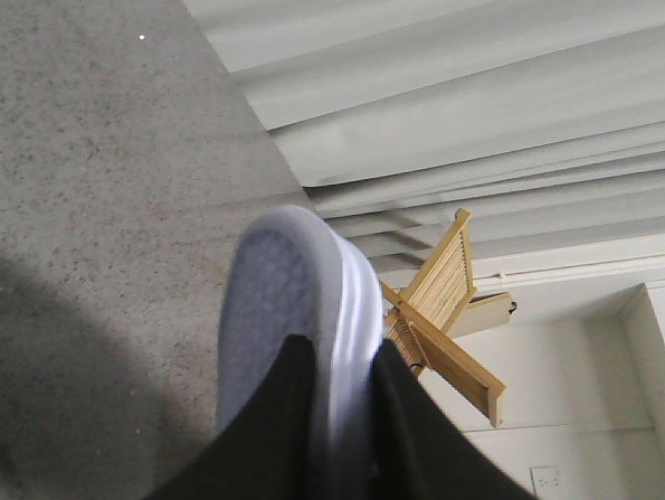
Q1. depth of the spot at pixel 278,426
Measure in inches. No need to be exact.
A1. Somewhere near 3 in.

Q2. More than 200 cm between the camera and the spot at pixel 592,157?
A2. no

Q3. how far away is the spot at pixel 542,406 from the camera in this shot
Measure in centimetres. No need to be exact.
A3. About 174 cm from the camera.

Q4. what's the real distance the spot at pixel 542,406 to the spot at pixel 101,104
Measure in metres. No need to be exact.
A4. About 1.68 m.

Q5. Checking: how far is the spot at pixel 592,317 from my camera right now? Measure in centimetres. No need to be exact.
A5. Roughly 172 cm from the viewpoint.

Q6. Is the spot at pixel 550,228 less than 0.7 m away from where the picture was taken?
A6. no

